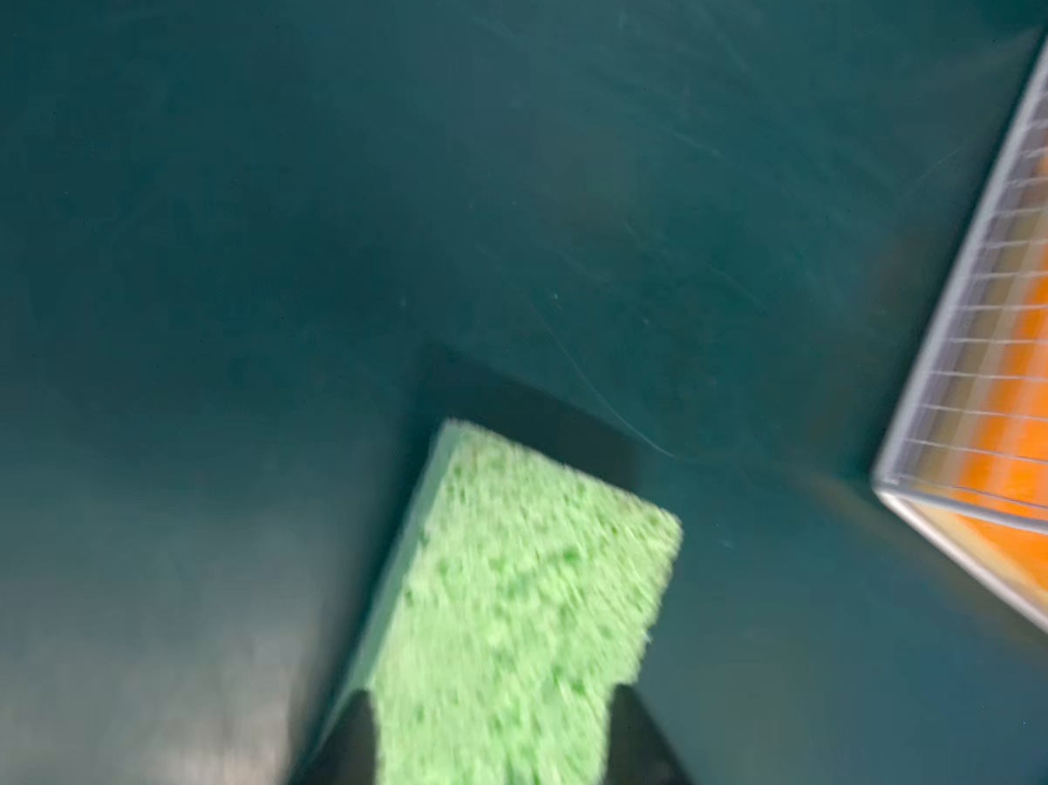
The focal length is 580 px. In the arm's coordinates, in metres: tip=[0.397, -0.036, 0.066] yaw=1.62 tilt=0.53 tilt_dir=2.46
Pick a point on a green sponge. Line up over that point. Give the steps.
Green sponge: at (528, 571)
Where the gripper would land: (420, 605)
Offset right in the picture ≈ 0.027 m
Offset up in the picture ≈ 0.003 m
Picture right, in the arm's axes = (cos(yaw), sin(yaw)) = (cos(1.62), sin(1.62)) = (-0.049, 0.999)
Picture up, in the arm's axes = (-sin(yaw), cos(yaw)) = (-0.999, -0.049)
Move = offset right · picture right + offset up · picture up = 0.027 · (-0.049, 0.999) + 0.003 · (-0.999, -0.049) = (-0.004, 0.027) m
Target = tip + move = (0.397, -0.036) + (-0.004, 0.027) = (0.393, -0.009) m
Length of the move = √((-0.004)² + 0.027²) = 0.027 m
Already lined up (within 0.02 m)? 0.027 ≥ 0.02, so no
